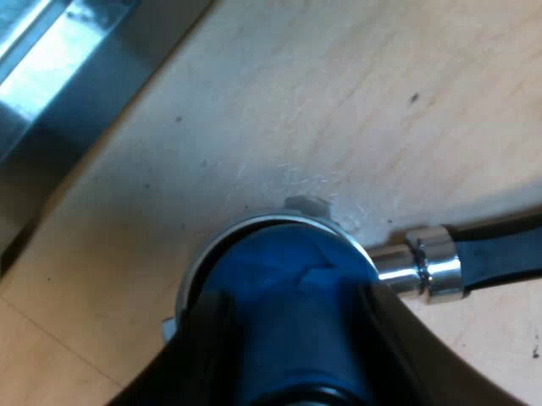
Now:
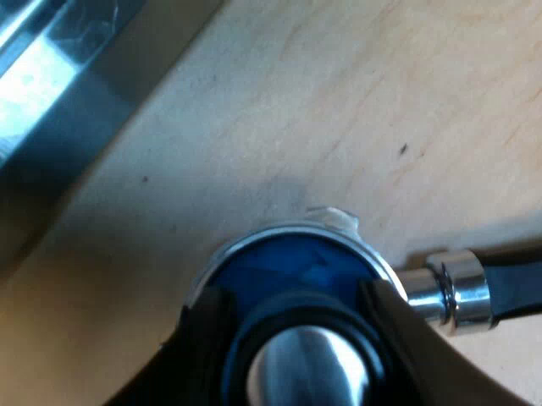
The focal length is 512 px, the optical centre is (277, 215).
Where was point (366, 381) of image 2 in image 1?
moved
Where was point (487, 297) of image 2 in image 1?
[458, 269]
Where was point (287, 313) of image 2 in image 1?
on the gripper
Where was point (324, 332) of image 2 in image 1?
moved
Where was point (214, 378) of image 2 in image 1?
on the gripper
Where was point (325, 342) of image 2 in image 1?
moved
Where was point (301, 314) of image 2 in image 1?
on the gripper
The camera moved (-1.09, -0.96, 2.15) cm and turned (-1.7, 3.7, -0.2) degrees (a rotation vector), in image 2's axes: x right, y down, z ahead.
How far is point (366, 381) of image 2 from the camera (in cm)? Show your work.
Match in image 1: it moved, so can't triangulate
Depth ≈ 7.7 cm
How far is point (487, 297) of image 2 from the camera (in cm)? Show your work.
Match in image 1: (458, 269)
Lens distortion: small
With the camera's turn undone = (458, 269) rotated by (1.7, -3.7, 0.2) degrees = (421, 253)
Shift in x = 421 − 487 = -66 px
Pixels from centre = 421 − 277 = 144 px
Depth = (focal length × move right − pixels from centre × move ahead) / shift = (512 × (-1.09) − 144 × 2.15) / (-66) = (-558.08 − 309.6) / (-66) = -867.68 / (-66) = 13.1 cm
